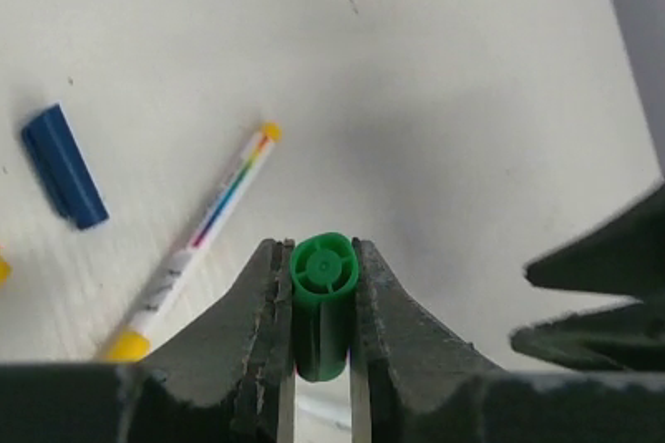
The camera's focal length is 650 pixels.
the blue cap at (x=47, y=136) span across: 1.6 cm
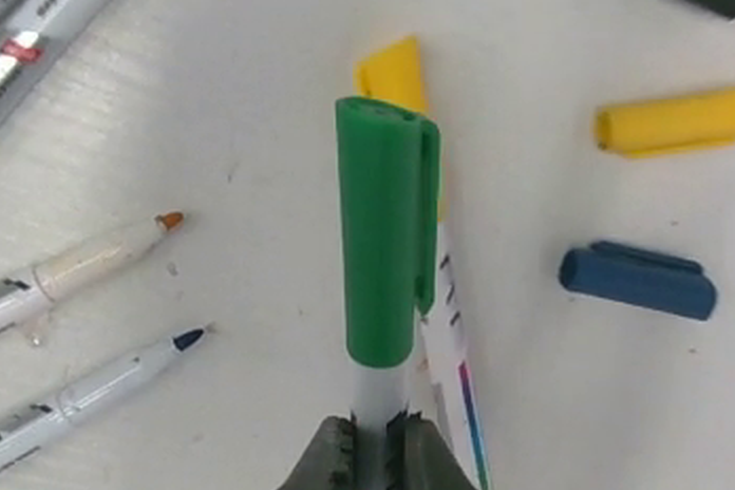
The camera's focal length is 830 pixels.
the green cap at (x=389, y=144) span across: 1.4 cm
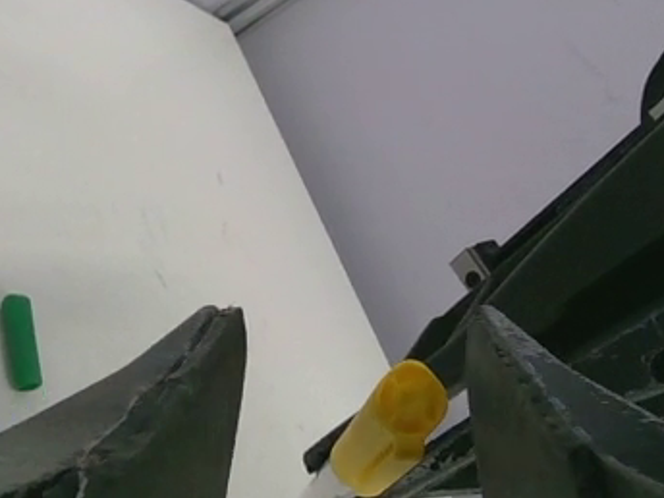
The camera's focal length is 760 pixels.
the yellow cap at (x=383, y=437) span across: 1.3 cm
